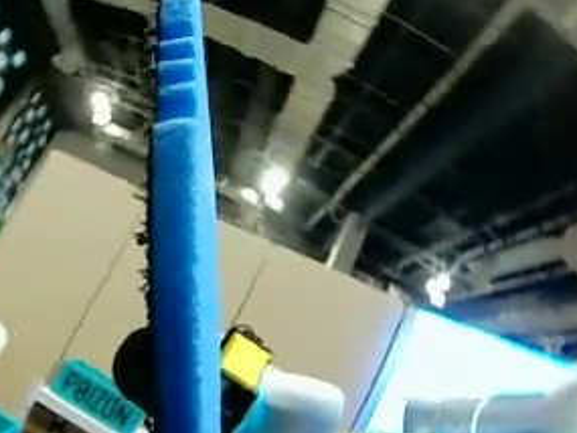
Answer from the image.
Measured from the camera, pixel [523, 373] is 5.6 feet away.
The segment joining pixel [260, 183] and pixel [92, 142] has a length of 10.1 feet.
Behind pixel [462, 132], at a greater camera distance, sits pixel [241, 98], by 3.5 feet.
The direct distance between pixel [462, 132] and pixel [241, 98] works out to 11.3 feet.
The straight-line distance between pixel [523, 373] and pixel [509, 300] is 19.1 feet.
